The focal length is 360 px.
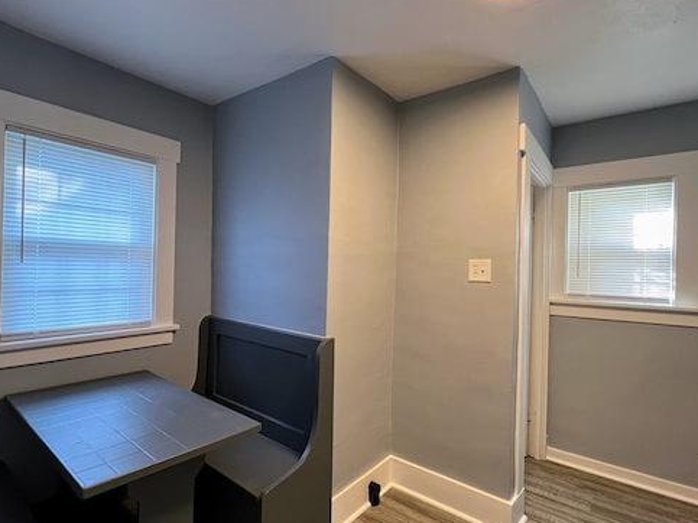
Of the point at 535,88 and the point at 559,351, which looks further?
the point at 559,351

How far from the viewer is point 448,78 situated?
6.80ft

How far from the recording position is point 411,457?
2.26 meters

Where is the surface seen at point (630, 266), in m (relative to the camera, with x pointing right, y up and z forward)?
(1.91, -0.04, 2.45)

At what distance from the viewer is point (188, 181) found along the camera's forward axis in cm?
243

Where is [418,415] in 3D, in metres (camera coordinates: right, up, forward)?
(0.43, -0.96, 2.24)

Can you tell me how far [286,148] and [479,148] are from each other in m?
1.09

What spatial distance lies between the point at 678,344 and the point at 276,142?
275 cm

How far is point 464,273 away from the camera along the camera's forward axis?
2082 mm

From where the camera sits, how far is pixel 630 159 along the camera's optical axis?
96.1 inches

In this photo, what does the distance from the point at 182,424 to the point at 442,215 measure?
1.71m

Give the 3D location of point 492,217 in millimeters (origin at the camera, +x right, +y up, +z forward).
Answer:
(783, 240, 1986)

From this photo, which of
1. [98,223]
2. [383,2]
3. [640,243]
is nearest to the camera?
[383,2]

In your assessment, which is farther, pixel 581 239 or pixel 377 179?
pixel 581 239

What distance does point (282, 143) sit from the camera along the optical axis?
6.92 feet

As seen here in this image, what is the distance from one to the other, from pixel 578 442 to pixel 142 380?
2.90 metres

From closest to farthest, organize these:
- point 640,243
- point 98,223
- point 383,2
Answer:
1. point 383,2
2. point 98,223
3. point 640,243

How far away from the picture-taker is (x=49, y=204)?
1855 mm

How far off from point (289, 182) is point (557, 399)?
244 centimetres

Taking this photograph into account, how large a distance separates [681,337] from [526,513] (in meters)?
1.43

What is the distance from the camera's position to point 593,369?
2503mm

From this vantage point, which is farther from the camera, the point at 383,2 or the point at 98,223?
the point at 98,223

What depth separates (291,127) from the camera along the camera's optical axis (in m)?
2.07
